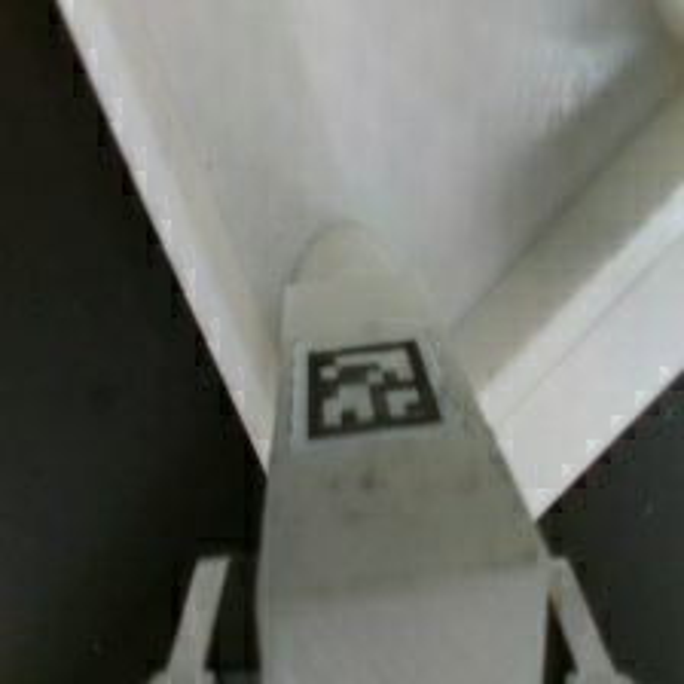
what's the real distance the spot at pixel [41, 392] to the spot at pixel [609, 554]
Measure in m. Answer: Straight line: 0.186 m.
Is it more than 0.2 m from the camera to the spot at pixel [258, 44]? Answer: No
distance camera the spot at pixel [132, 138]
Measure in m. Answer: Depth: 0.099 m.
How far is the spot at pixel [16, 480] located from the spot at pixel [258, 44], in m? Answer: 0.099 m or so.
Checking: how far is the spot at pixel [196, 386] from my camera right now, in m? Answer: That's 0.141 m.
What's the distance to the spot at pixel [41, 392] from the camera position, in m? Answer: About 0.135 m from the camera.
